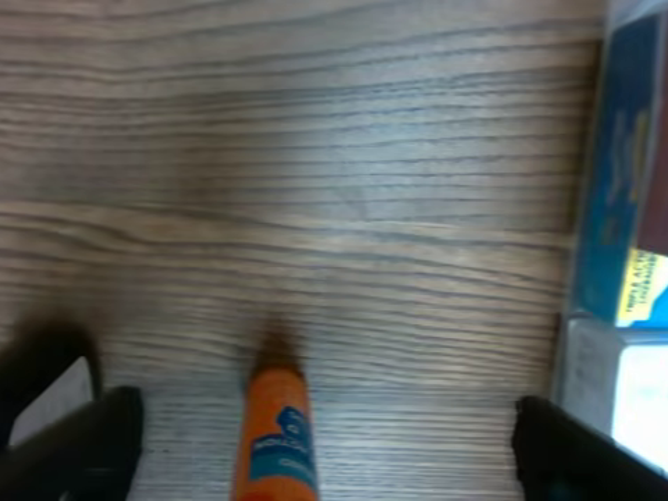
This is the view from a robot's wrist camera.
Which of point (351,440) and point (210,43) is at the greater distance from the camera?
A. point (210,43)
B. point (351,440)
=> B
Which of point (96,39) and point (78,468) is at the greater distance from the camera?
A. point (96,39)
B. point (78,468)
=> A
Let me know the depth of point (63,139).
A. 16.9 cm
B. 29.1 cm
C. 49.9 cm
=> A
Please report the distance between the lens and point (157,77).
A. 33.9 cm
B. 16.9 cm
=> B
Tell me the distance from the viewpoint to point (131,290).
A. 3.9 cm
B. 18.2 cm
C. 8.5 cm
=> B
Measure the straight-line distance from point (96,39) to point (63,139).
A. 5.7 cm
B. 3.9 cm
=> B
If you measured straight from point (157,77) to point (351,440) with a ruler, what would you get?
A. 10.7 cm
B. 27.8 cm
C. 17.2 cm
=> C
